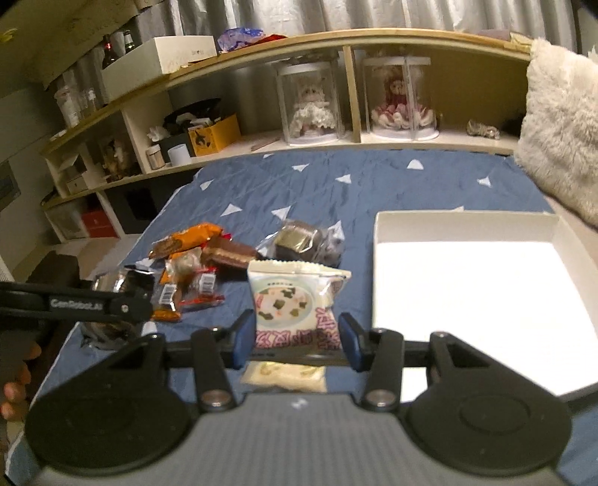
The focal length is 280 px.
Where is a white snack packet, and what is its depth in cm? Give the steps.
Position in the image: (297, 299)
Opposite edges: (298, 261), (298, 347)
Size in the image = 347 - 261 = 86 px
Real size ≈ 4.6 cm
Depth = focal length × real size / size in the image = 280 × 4.6 / 86 = 15.0 cm
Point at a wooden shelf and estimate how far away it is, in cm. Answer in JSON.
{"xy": [336, 41], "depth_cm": 48.1}
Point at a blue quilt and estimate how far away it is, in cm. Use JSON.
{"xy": [336, 187], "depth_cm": 51.0}
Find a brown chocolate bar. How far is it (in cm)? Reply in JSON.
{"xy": [230, 252], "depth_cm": 38.3}
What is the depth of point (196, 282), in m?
0.352
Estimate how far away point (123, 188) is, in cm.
93.3
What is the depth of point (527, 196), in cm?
39.8
